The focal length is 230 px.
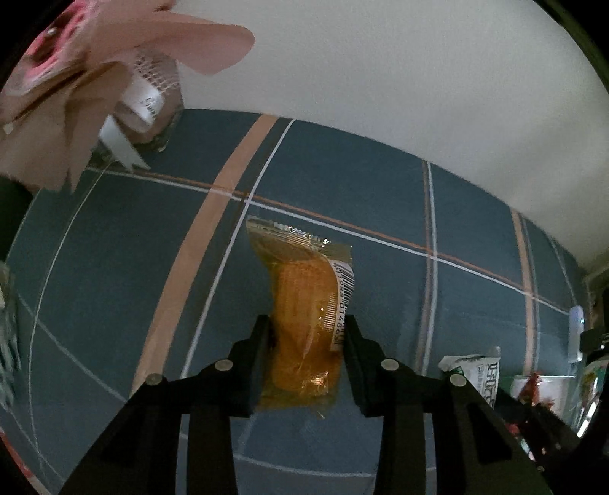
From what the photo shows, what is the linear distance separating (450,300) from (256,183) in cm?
23.8

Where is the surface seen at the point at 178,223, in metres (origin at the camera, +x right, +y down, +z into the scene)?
(-0.122, -0.037, 0.204)

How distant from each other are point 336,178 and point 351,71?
14.0 cm

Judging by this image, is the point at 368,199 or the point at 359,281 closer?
the point at 359,281

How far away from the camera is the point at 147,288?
17.7 cm

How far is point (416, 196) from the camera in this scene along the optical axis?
25.4 centimetres

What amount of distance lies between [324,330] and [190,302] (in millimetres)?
130

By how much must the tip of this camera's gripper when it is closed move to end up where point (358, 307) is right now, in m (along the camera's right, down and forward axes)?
(0.048, 0.005, 0.066)

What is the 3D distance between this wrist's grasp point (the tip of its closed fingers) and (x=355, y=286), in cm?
8.7

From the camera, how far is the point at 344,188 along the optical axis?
0.242 m

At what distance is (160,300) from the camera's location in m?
0.175

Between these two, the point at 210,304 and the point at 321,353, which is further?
the point at 210,304

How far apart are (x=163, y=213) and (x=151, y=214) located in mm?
15

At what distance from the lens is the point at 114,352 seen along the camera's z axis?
15.0 cm

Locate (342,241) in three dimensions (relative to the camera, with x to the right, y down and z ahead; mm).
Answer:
(37, -19, 217)

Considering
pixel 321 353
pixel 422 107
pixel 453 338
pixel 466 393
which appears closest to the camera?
pixel 466 393

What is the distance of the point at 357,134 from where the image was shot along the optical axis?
0.930ft

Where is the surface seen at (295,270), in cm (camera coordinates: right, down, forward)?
(-0.4, 0.4, 11.2)

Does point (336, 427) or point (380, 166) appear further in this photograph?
point (380, 166)

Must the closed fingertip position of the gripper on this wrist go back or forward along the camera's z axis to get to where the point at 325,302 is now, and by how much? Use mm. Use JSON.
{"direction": "back", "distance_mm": 24}

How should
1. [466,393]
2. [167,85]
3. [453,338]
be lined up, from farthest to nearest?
1. [453,338]
2. [167,85]
3. [466,393]

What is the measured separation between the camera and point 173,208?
0.209 m

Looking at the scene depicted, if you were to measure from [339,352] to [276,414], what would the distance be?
0.333 feet

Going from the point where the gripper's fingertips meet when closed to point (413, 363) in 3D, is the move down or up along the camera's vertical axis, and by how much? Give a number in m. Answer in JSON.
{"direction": "down", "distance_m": 0.058}

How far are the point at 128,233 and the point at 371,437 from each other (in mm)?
303

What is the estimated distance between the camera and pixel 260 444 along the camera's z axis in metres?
0.144

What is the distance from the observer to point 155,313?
171 mm
